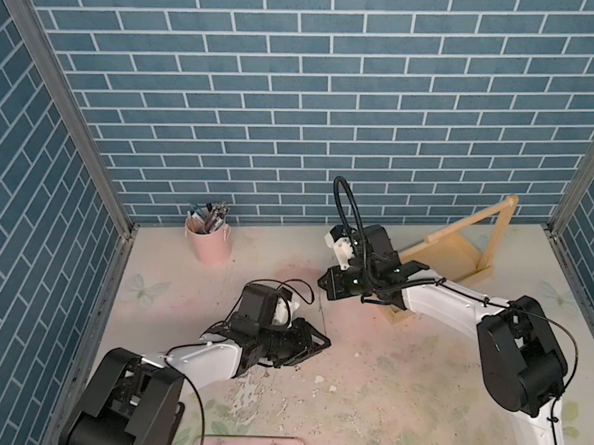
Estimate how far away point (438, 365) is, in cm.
97.7
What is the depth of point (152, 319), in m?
1.08
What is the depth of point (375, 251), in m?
0.80
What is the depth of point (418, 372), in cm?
96.8
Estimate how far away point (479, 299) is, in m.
0.63
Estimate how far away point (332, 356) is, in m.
0.98
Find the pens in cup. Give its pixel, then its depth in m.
(211, 217), 1.021 m
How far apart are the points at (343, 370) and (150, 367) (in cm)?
51.8
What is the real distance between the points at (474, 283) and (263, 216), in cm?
58.3
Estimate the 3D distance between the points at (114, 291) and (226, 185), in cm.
38.0
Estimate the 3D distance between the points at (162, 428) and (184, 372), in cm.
7.0
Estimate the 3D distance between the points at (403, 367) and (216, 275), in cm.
50.3
